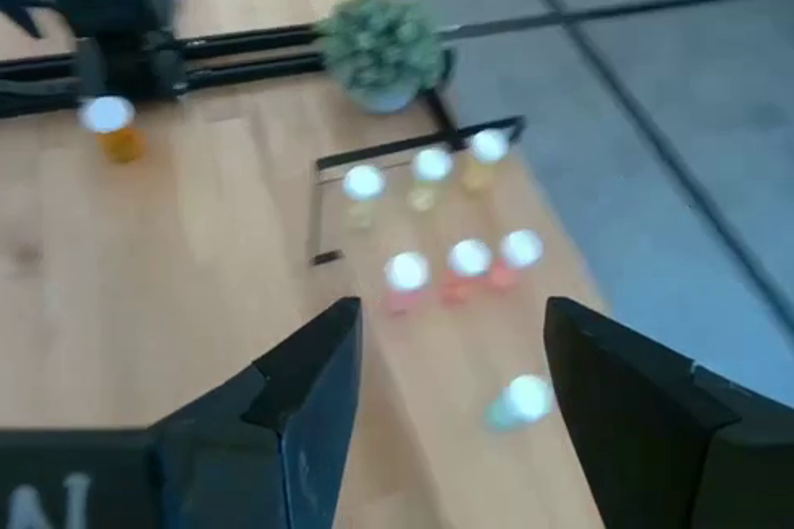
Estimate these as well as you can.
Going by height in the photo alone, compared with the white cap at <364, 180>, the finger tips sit lower.
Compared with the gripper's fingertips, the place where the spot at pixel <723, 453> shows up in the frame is lower.
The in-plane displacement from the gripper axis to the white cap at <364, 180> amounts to 4.0 centimetres to the left and 4.5 centimetres down.
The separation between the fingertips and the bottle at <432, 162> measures 31.3 centimetres.
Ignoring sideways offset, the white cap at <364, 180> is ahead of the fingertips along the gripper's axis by 28.7 centimetres.
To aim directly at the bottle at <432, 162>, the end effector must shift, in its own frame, down.
